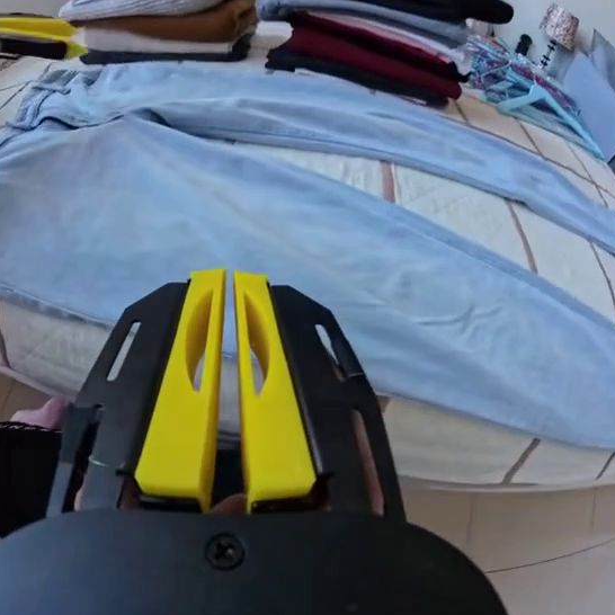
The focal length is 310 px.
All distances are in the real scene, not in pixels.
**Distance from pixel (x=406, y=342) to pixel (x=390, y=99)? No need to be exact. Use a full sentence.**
A string stretched from pixel (x=390, y=99) to pixel (x=406, y=342) would measure 19 in.

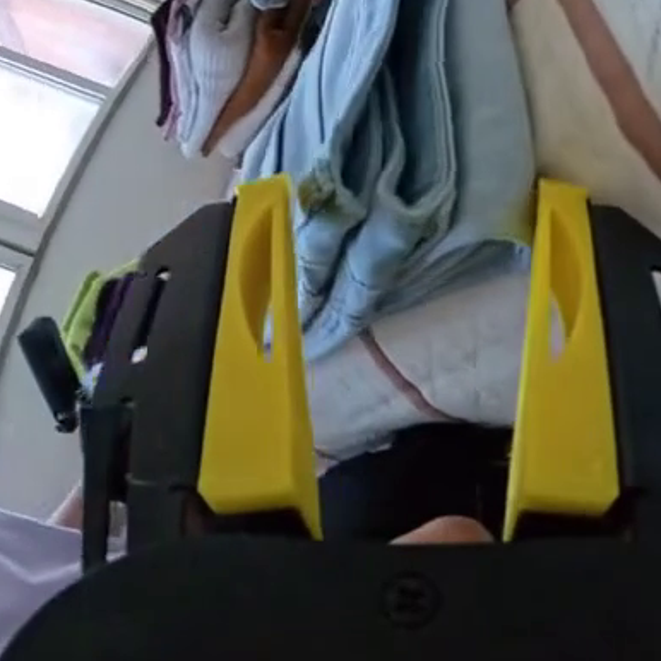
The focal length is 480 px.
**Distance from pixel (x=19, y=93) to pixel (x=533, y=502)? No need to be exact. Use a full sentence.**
A string stretched from pixel (x=533, y=502) to pixel (x=19, y=93) would measure 95 in.

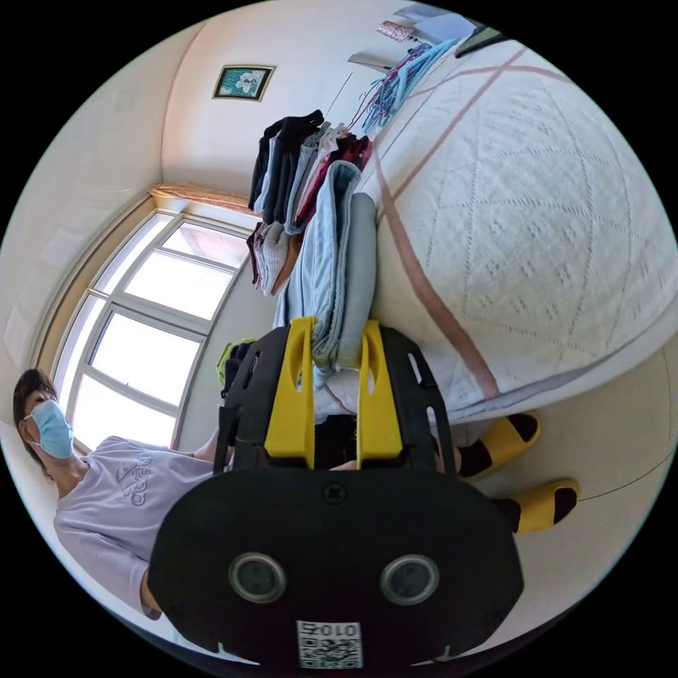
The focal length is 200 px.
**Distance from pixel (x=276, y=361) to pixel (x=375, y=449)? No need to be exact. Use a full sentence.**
A string stretched from pixel (x=375, y=449) to pixel (x=276, y=361) would measure 2 in.

